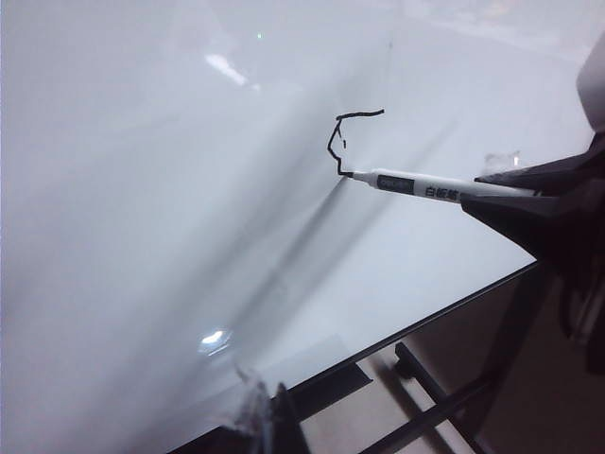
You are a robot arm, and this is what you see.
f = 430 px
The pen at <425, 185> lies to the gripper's right.
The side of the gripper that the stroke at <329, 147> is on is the right.
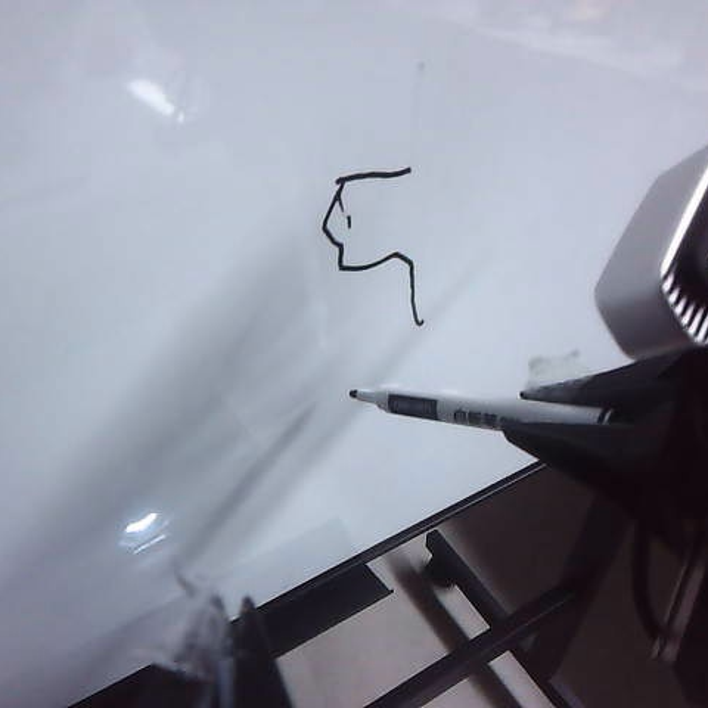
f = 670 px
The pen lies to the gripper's right.
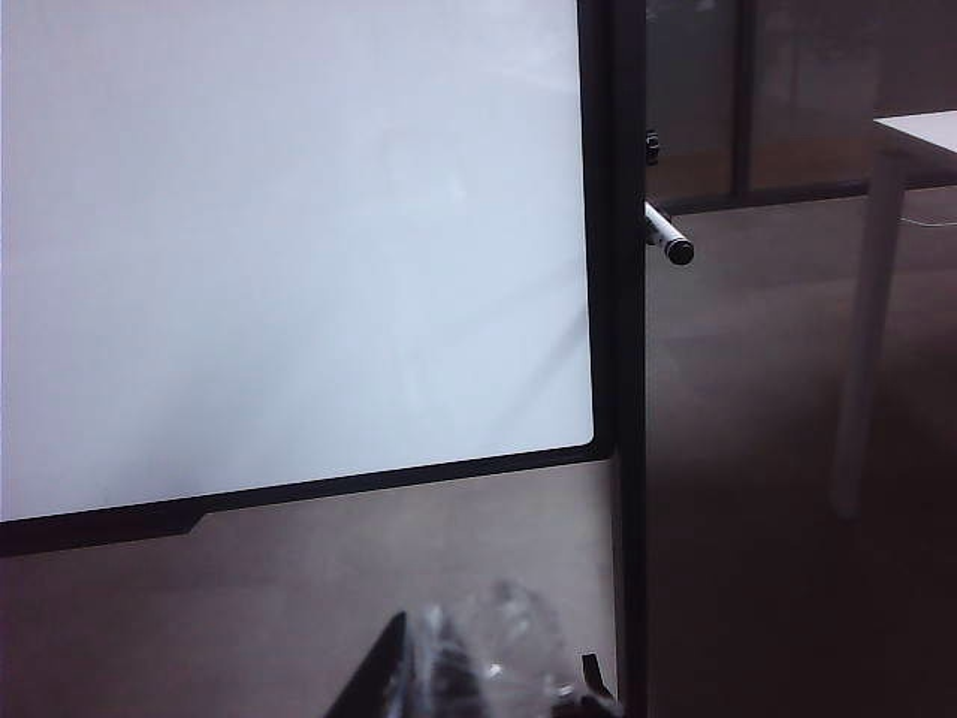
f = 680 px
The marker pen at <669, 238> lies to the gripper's right.
